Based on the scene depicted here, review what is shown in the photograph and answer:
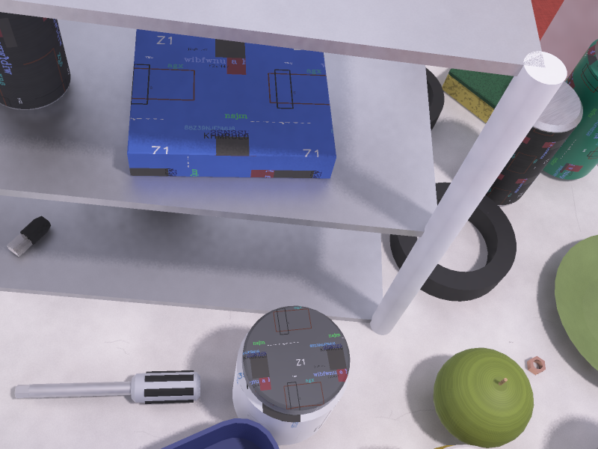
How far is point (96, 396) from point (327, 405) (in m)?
0.184

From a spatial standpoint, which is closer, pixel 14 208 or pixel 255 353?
pixel 255 353

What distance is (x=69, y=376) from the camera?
49.7 cm

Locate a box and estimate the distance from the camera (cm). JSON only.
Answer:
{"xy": [228, 109], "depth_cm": 41.5}

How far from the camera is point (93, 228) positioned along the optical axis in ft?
1.820

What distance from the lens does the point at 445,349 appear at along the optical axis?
548 mm

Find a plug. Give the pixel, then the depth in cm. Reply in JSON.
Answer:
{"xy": [29, 236], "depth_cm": 53.0}

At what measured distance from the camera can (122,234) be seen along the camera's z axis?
555 mm

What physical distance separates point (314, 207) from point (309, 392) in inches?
4.68

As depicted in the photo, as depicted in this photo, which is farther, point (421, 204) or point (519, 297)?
point (519, 297)

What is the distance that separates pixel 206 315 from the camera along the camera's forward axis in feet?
1.759

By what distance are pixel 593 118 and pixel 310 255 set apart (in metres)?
0.282

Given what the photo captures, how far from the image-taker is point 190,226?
56.8cm

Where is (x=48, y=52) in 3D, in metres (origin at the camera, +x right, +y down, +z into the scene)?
(-0.153, -0.104, 0.393)

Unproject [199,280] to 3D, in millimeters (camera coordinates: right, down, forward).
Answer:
(-84, 47, 543)

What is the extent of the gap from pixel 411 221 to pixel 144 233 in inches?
9.82

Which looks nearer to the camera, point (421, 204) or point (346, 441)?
point (421, 204)

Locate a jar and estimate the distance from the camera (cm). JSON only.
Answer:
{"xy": [291, 373], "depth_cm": 42.1}

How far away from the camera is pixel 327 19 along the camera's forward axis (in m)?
0.287

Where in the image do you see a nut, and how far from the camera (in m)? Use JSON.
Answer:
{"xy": [540, 364], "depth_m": 0.549}

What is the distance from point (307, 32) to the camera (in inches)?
11.06
